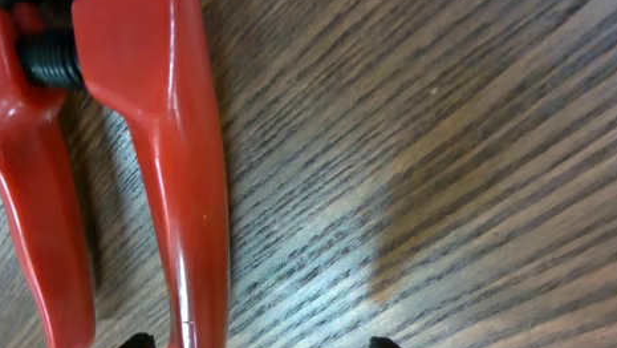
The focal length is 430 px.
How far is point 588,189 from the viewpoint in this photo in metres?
0.084

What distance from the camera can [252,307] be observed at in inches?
4.21

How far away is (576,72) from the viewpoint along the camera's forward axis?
74 mm

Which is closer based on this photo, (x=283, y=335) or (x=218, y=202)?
(x=218, y=202)

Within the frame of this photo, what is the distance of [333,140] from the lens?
83 millimetres

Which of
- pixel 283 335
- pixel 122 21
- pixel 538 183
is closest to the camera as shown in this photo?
pixel 122 21

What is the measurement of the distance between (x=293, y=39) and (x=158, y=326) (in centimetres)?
8.6

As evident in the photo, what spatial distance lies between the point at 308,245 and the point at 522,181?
0.142 ft

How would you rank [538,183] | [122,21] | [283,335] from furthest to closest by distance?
[283,335], [538,183], [122,21]

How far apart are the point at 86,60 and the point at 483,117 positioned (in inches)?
2.59

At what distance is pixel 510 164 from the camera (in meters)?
0.083

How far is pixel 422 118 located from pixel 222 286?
0.051 meters

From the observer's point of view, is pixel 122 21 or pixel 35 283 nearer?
pixel 122 21

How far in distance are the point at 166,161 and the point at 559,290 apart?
86mm

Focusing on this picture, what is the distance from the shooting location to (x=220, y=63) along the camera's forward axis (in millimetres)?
77

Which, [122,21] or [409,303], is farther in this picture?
[409,303]

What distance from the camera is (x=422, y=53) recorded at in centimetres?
7.4

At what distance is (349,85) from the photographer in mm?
77

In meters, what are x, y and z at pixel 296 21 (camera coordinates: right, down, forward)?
(-0.002, -0.025, 0.073)

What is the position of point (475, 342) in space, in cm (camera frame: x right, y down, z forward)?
(4.0, 4.1, 10.6)

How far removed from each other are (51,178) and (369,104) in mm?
64

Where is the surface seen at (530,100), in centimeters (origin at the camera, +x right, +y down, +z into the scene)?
(3.7, -1.2, 7.7)

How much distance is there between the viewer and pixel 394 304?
10.2 centimetres
